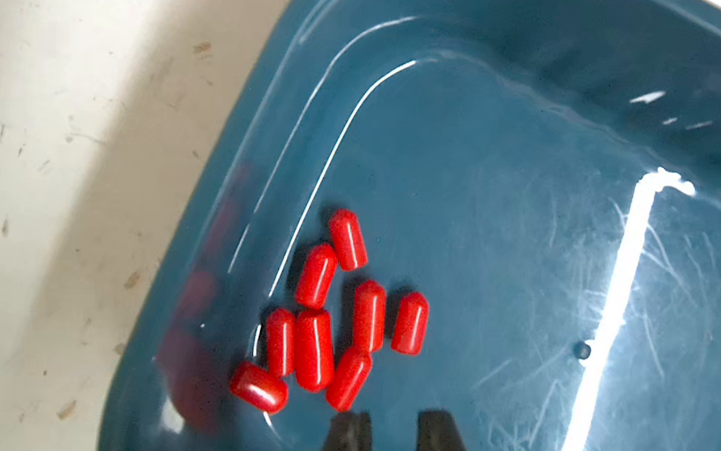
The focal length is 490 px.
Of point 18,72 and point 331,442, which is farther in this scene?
point 18,72

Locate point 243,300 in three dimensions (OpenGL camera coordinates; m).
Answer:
(-0.036, -0.021, -0.159)

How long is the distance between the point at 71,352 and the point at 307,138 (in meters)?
0.098

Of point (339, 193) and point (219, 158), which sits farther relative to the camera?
point (339, 193)

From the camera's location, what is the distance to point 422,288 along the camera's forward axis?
16.6 centimetres

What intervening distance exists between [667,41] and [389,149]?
85 millimetres

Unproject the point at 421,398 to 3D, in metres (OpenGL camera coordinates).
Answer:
(0.021, -0.053, -0.170)

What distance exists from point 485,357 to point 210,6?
0.143 meters

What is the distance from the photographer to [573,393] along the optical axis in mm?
171

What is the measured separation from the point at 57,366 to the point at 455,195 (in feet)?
0.449

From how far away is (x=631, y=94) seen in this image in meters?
0.145

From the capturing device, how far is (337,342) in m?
0.166

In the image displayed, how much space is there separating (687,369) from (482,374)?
7.3 cm

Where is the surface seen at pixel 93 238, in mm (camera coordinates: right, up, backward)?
(-85, -3, -164)

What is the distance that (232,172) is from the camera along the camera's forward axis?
0.105 metres

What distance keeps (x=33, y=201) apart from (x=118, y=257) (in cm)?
3.1

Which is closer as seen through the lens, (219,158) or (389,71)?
(219,158)

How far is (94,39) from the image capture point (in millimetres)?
158

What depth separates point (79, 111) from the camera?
0.526 ft

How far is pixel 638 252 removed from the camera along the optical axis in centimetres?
16.6

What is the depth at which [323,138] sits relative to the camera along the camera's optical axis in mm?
159
